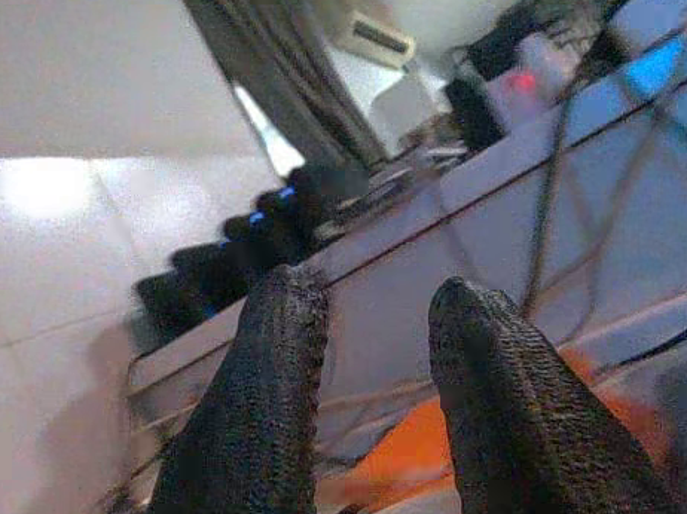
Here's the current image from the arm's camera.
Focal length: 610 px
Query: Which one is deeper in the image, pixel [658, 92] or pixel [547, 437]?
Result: pixel [658, 92]
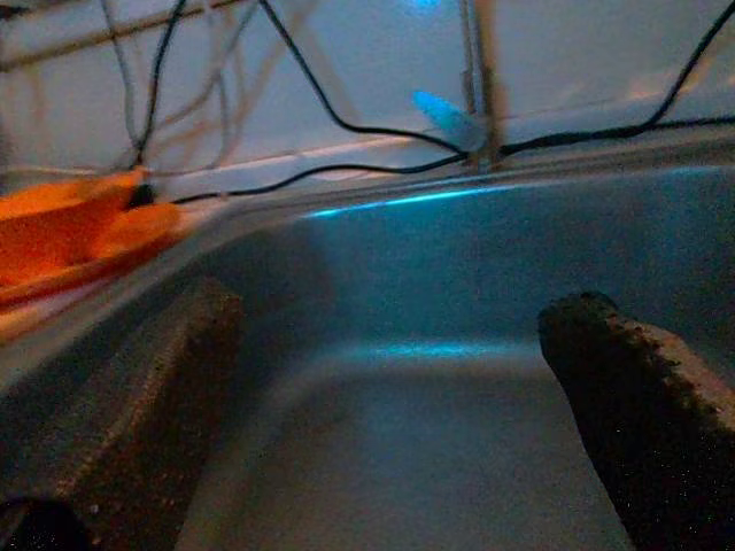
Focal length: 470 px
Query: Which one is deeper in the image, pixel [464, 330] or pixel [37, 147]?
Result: pixel [37, 147]
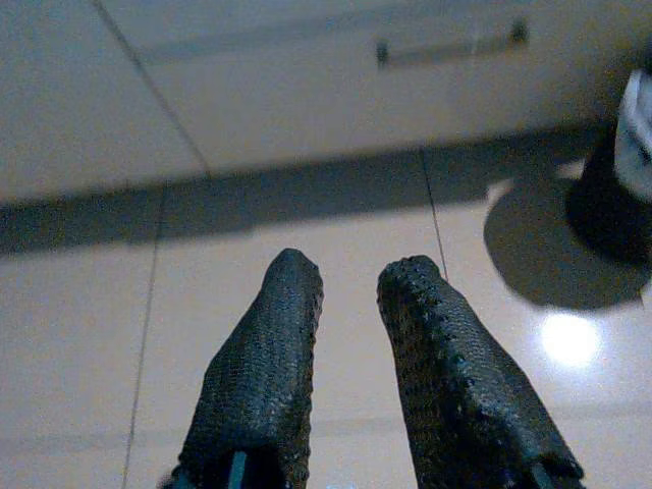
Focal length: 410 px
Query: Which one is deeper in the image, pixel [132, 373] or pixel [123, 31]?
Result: pixel [132, 373]
